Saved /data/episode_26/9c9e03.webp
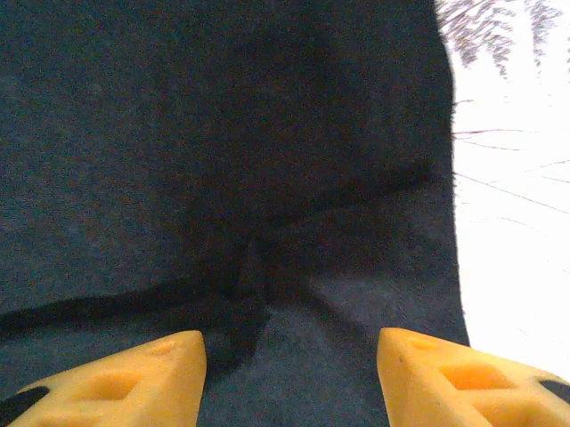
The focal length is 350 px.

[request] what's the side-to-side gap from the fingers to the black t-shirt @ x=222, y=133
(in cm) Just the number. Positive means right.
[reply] -2.0
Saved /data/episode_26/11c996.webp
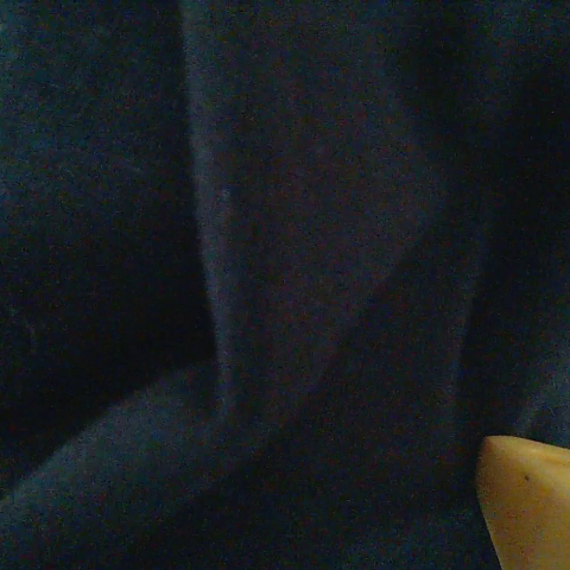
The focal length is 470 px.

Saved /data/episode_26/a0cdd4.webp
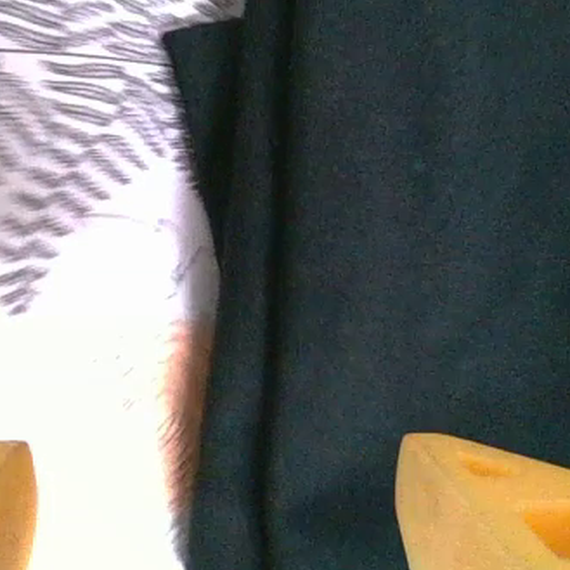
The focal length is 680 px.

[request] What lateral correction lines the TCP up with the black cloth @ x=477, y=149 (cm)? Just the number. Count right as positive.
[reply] 6.3
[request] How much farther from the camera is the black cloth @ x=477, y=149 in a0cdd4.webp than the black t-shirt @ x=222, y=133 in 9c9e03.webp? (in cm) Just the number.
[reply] 5.7
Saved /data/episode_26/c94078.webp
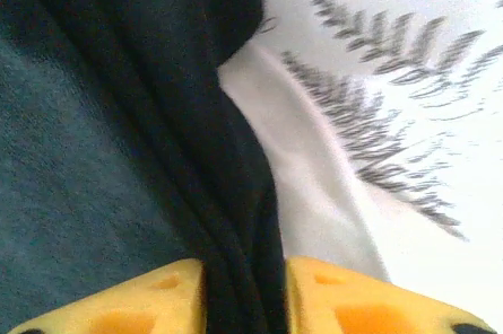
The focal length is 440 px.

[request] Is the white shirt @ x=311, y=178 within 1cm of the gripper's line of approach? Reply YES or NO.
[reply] NO
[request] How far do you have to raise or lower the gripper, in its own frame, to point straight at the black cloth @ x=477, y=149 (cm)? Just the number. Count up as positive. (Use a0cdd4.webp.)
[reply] 1.7
